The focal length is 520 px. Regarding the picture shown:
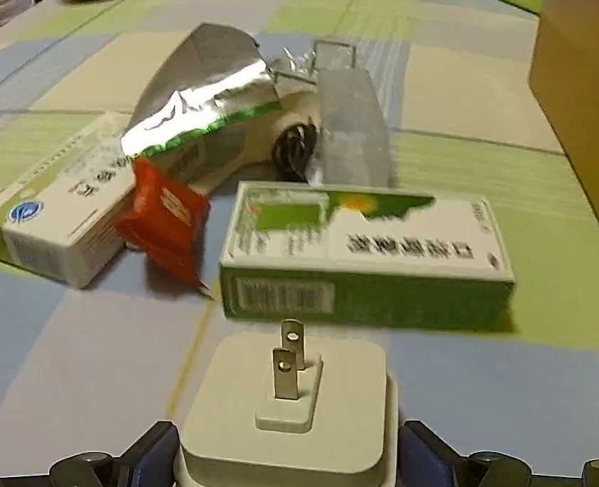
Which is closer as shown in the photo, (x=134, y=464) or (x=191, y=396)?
(x=134, y=464)

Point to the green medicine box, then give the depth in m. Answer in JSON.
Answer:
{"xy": [362, 257], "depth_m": 0.203}

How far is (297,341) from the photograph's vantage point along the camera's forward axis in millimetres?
133

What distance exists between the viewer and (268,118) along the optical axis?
316 mm

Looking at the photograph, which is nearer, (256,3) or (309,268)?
(309,268)

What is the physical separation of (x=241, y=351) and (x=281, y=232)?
7.8 cm

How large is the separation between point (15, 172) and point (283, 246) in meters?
0.214

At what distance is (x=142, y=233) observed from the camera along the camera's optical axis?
21.7 cm

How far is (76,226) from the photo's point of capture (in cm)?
22.7

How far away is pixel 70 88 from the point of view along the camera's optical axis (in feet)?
1.346

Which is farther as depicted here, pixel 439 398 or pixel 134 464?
pixel 439 398

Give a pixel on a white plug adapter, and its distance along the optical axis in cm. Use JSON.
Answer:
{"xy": [288, 438], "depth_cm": 11.8}

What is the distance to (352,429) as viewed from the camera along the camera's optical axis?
12.0 cm

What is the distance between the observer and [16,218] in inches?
9.19

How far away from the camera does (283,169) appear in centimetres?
29.8

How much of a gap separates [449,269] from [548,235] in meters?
0.103

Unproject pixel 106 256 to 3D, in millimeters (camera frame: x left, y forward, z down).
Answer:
(92, 244, 5)

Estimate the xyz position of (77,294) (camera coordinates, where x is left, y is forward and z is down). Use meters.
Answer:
(0.101, 0.229, 0.021)

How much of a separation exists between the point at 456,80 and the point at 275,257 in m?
0.288
